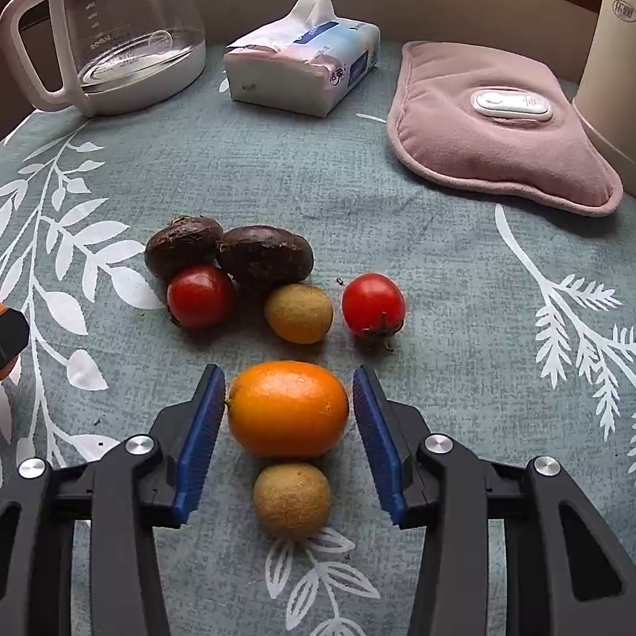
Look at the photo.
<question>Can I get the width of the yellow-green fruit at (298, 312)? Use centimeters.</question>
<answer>2.8 cm</answer>
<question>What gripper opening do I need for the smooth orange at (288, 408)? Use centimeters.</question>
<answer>4.0 cm</answer>
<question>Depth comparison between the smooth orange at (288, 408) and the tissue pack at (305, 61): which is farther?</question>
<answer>The tissue pack</answer>
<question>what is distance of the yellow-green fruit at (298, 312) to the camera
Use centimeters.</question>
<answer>14.5 cm</answer>
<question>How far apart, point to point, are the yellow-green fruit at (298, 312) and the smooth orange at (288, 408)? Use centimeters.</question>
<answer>4.4 cm</answer>
